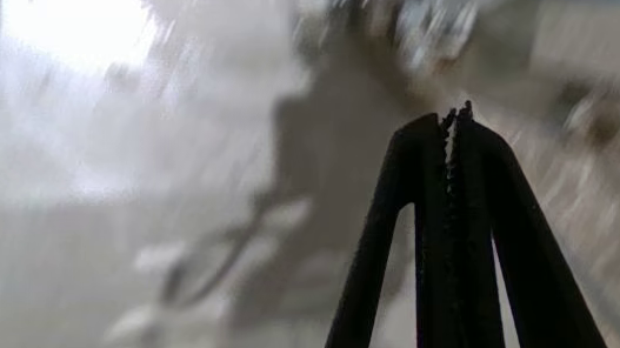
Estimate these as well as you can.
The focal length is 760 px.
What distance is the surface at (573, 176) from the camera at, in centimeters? 57.6cm
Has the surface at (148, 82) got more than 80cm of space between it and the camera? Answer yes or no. no
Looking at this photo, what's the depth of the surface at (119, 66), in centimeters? 53.9cm
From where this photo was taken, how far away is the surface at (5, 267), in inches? 21.8in
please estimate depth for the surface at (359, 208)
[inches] 22.8in
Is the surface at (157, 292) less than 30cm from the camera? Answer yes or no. no
